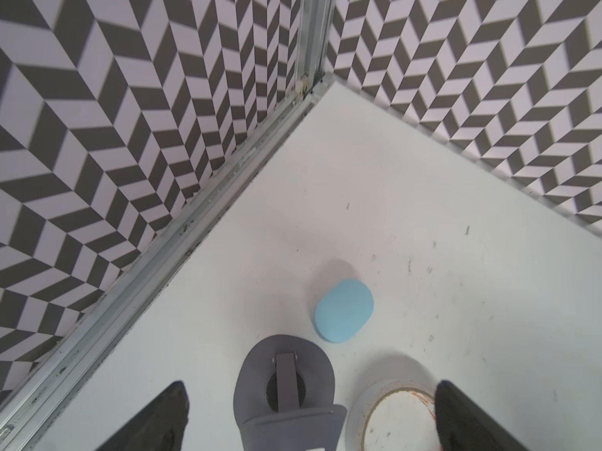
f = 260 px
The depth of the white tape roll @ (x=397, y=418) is 0.21 m.
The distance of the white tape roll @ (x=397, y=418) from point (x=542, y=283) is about 0.24 m.
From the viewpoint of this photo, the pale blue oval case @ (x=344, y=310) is 0.22 m away.
